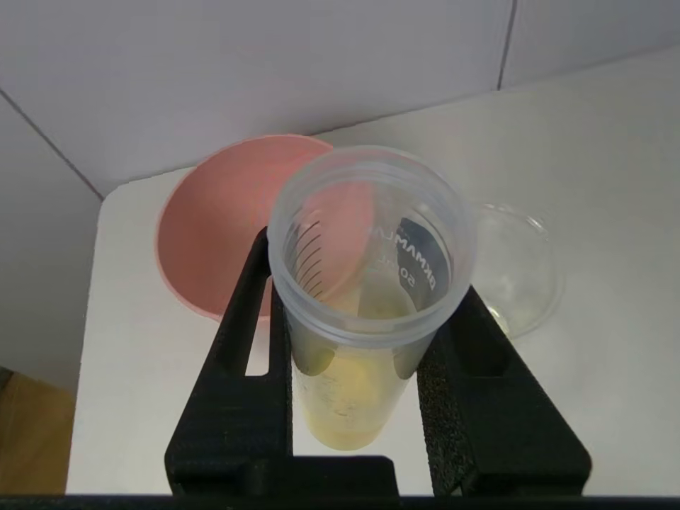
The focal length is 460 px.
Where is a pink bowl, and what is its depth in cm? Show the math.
Position in the image: (214, 217)
Edge pixels: (172, 291), (275, 135)
Apparent size = √((275 − 172)² + (291 − 135)²) = 187 px
Actual size ≈ 13.7 cm
Distance = focal length × actual size / apparent size = 460 × 13.7 / 187 = 33.7 cm
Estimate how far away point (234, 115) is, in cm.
40.7
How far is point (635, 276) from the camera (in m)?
0.321
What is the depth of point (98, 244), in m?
0.430
